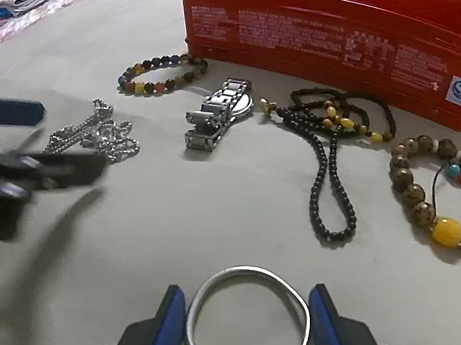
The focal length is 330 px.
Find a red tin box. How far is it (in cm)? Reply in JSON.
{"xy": [344, 21], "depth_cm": 18.6}
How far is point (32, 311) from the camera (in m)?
0.121
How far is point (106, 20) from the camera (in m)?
0.362
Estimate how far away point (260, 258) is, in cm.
13.8
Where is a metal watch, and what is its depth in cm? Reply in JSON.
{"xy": [222, 111], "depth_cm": 19.0}
